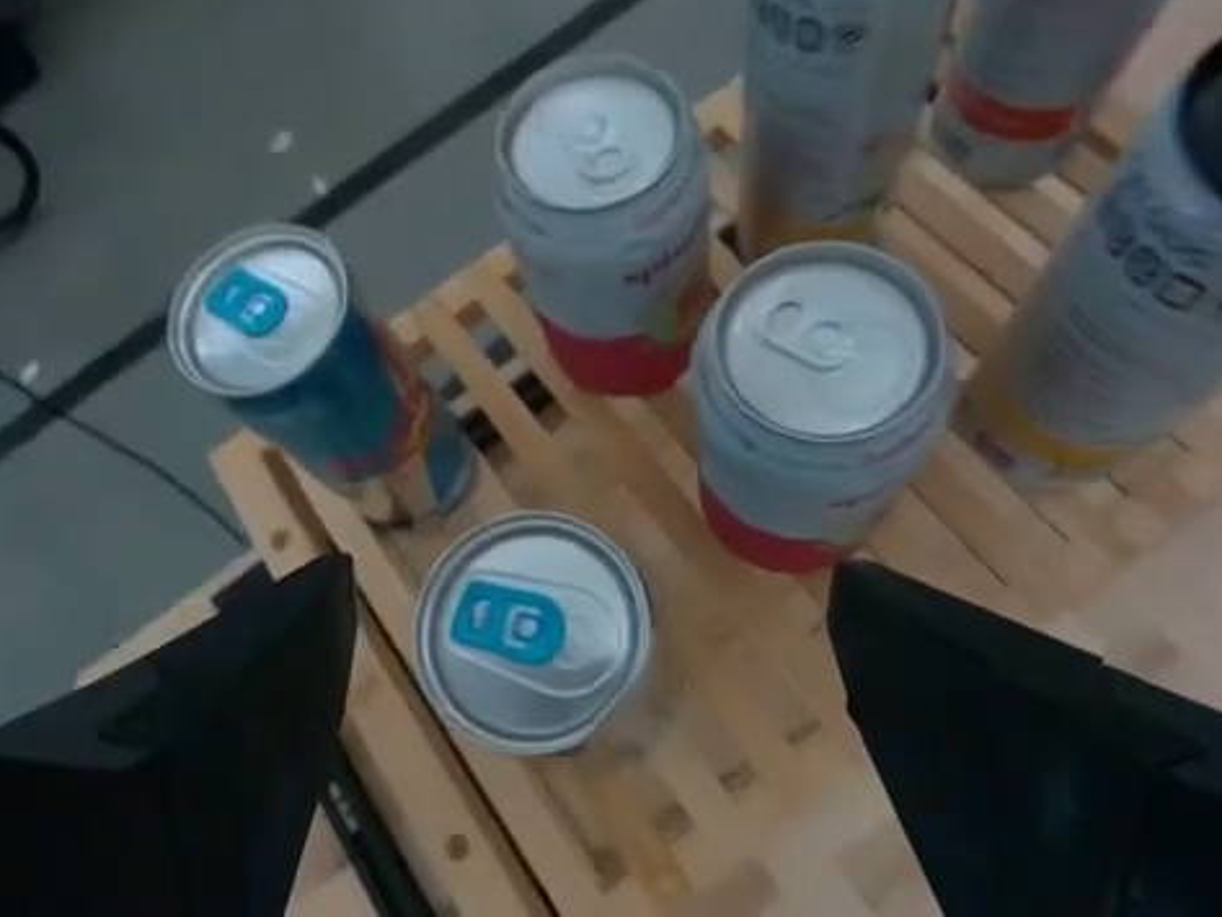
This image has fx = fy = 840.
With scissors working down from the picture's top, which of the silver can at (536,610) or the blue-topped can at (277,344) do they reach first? The blue-topped can
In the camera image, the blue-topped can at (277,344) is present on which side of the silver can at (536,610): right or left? Left
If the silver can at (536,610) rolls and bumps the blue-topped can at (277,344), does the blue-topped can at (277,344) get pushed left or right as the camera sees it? Left
